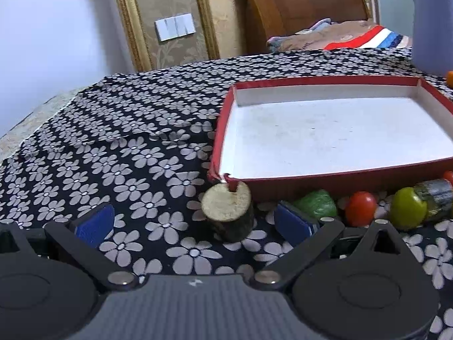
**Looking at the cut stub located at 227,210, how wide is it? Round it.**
Close to 3cm.

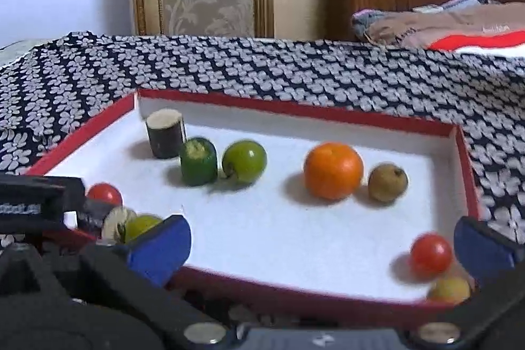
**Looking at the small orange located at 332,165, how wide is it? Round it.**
Close to 4cm.

